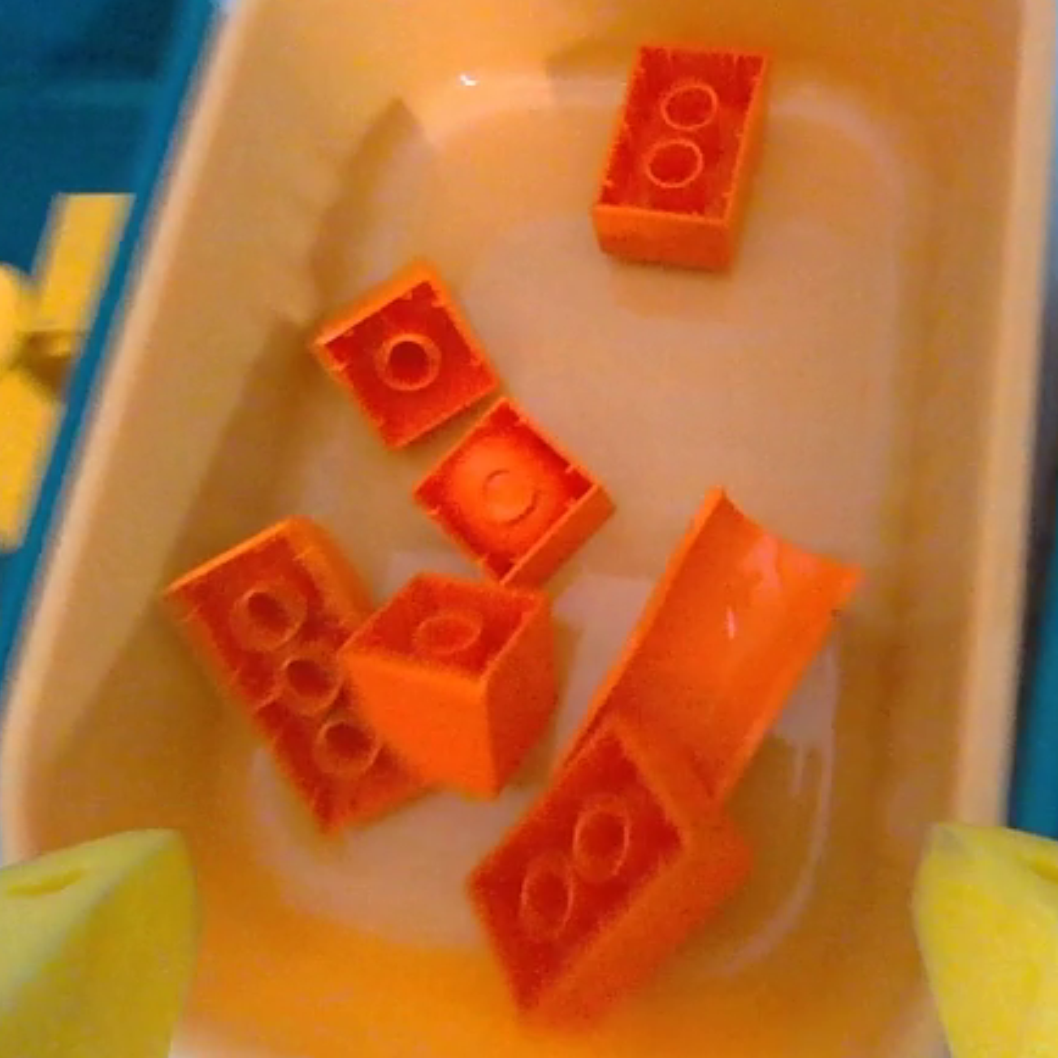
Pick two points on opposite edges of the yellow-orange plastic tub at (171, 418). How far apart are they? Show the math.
Real size ≈ 16.3 cm
Opposite edges: (80, 482), (1024, 534)
Size in the image = √((1024 − 80)² + (534 − 482)²) = 945 px
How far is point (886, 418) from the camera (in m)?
0.210
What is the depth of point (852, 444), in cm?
21.2
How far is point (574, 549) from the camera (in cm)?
21.5
